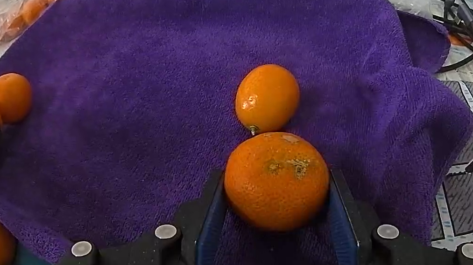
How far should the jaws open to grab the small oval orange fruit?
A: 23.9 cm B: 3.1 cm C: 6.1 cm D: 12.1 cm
B
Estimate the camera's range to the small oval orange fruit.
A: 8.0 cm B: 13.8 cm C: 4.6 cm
B
